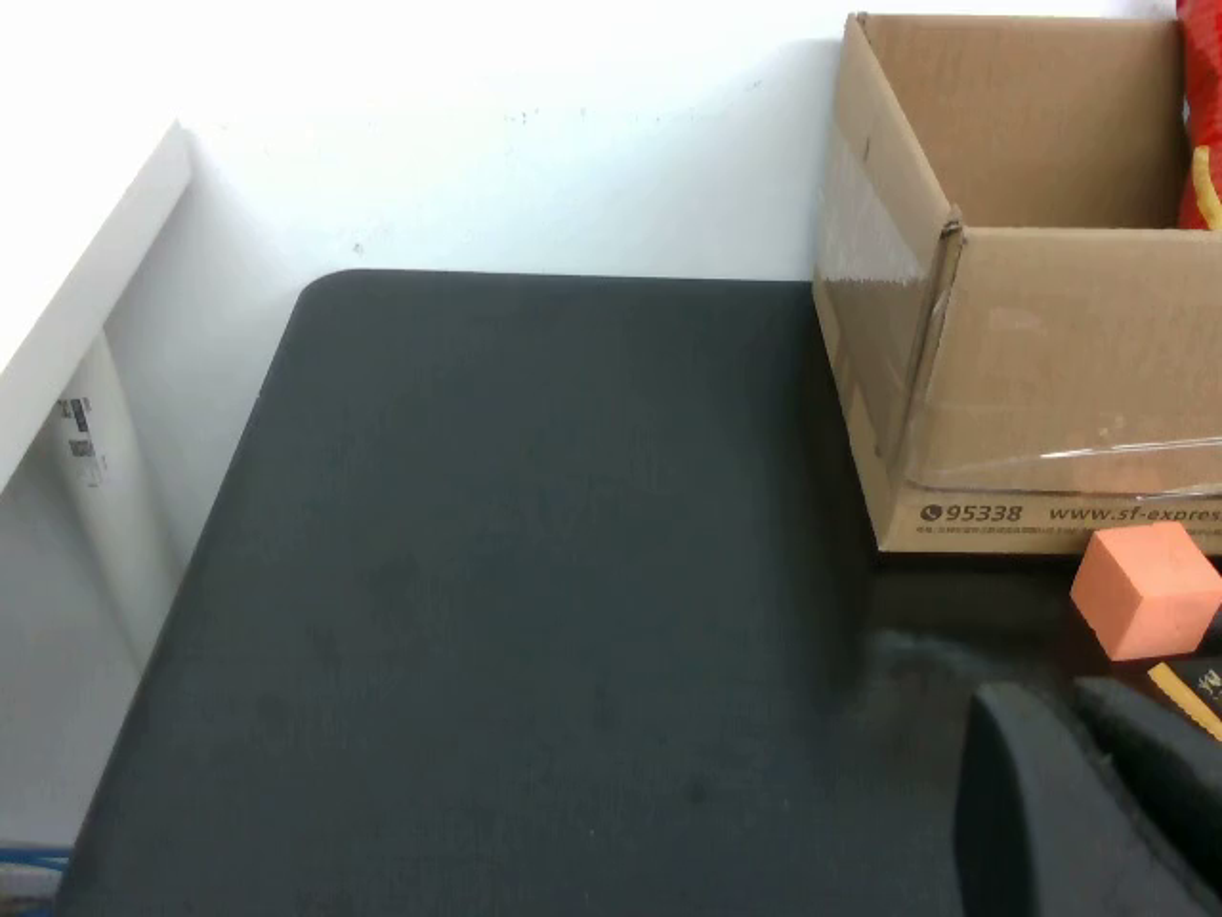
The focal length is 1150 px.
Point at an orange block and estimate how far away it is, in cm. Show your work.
Pixel: (1148, 591)
Edges: (1138, 525), (1155, 656)
Span in the image = sqrt((1155 - 1138)^2 + (656 - 525)^2) = 132 px
Actual span ≈ 5.0 cm
Distance from the camera = focal length * actual span / span in the image = 1150 * 5.0 / 132 = 43.6 cm
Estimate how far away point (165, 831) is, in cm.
36.9
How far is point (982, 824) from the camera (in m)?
0.10
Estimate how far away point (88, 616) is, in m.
0.76
